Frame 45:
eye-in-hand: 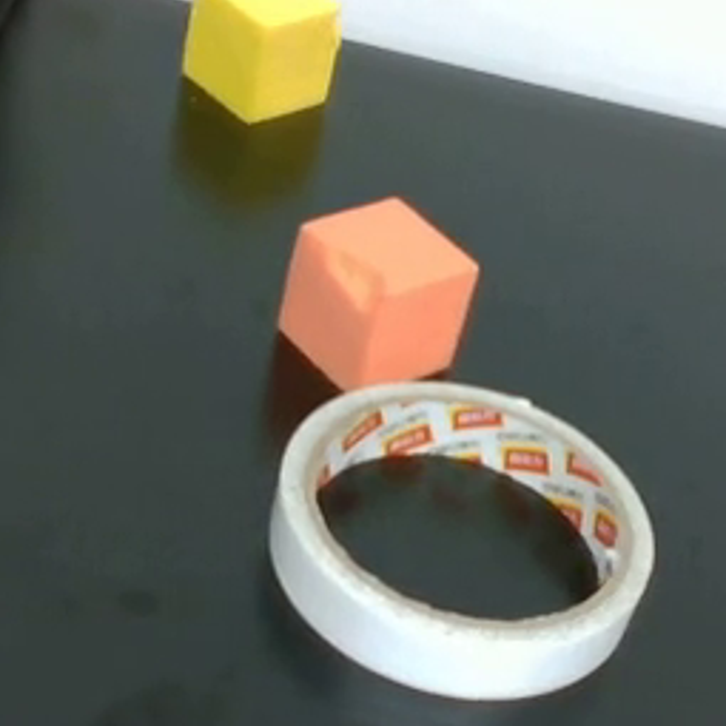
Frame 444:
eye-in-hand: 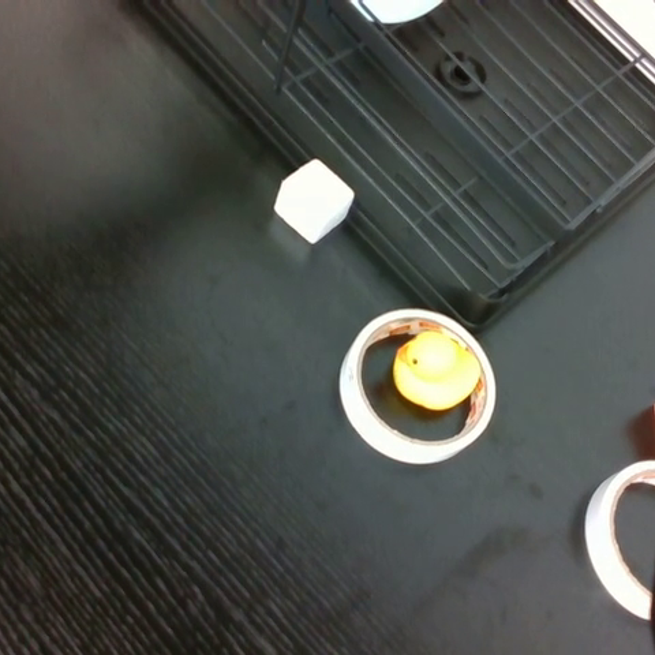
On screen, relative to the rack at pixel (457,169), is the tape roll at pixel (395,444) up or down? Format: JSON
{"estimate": "down"}
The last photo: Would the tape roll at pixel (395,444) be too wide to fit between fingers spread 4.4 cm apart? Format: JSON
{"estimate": true}
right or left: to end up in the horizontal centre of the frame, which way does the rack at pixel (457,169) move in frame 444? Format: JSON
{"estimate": "left"}
